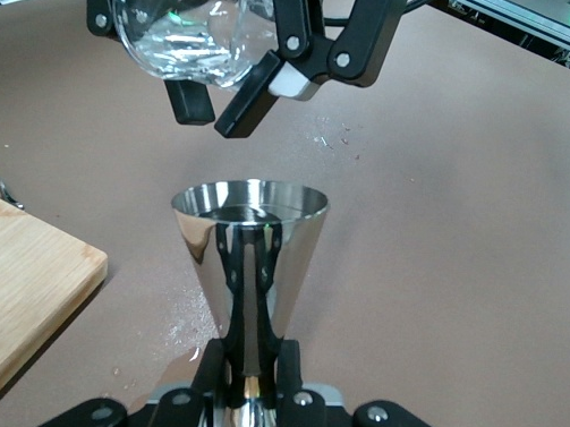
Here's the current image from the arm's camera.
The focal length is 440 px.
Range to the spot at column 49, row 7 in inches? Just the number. 18.5
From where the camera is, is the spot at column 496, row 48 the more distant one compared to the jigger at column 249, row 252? yep
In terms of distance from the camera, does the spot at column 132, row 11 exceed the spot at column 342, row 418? yep
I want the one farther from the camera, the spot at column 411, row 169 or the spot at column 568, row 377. spot at column 411, row 169
